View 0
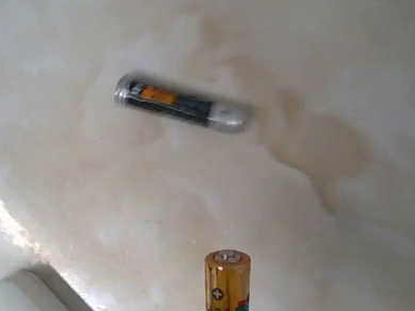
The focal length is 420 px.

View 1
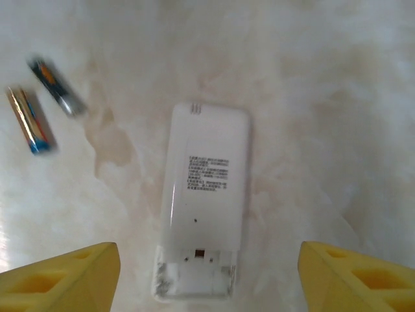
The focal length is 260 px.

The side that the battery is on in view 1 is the left.
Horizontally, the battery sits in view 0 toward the left.
